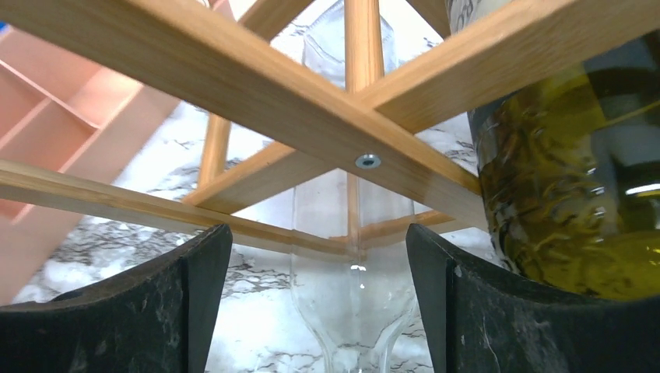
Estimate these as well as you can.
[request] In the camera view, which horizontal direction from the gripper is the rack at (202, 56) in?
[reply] Left.
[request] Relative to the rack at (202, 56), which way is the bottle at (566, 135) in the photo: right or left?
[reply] Right.
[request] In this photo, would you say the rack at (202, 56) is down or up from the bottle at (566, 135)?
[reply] Up.
